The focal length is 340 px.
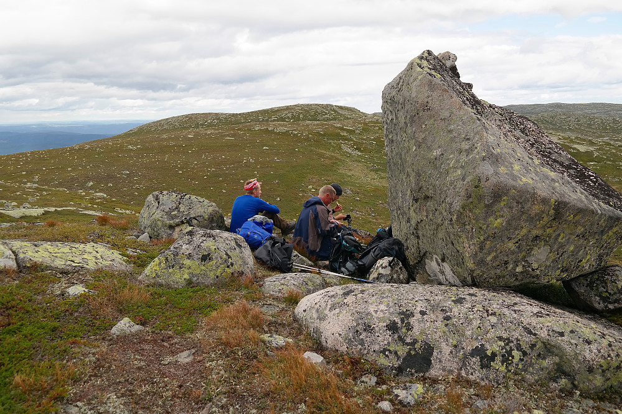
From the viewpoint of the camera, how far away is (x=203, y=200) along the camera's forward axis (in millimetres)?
16562

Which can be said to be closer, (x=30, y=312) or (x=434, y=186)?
(x=30, y=312)

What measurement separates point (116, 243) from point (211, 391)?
9432 millimetres

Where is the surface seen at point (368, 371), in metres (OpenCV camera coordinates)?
(1.06, 3.04, 6.26)

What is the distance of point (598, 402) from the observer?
18.0ft

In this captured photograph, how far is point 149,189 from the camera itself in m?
37.9

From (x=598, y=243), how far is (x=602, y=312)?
1.64 meters

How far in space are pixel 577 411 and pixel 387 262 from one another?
6.48 meters

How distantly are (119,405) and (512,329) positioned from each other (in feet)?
22.6

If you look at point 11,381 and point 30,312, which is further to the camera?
point 30,312

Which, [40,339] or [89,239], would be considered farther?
[89,239]

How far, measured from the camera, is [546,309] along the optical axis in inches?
277

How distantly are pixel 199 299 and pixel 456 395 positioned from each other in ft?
19.7

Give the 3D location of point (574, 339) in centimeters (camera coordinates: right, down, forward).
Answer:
(483, 243, 621)

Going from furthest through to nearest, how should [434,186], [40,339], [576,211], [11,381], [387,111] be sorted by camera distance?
[387,111] → [434,186] → [576,211] → [40,339] → [11,381]

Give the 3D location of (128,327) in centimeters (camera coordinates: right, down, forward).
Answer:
(-377, 249, 700)

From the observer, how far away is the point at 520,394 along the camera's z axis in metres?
5.57

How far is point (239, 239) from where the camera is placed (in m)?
11.1

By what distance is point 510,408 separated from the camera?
204 inches

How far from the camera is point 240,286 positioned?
9.59 meters

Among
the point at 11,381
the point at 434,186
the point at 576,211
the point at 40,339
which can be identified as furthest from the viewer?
the point at 434,186

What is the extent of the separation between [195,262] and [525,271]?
27.7 feet

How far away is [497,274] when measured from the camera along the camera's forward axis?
7918 millimetres
